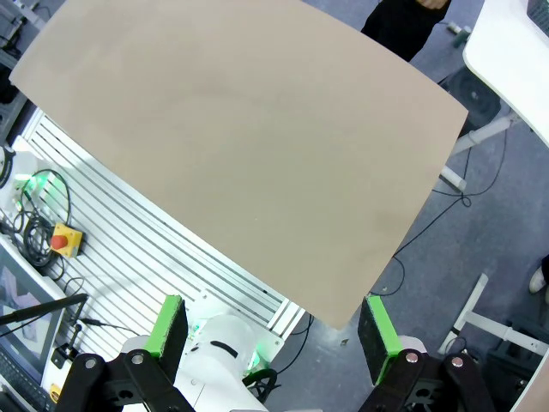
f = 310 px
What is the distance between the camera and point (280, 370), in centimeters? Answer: 146.8 cm
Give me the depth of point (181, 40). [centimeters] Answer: 64.2 cm
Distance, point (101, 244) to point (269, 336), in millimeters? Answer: 509 mm
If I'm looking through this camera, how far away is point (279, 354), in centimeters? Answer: 147.5 cm
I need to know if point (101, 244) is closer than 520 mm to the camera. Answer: Nope
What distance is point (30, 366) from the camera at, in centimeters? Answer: 67.3 cm
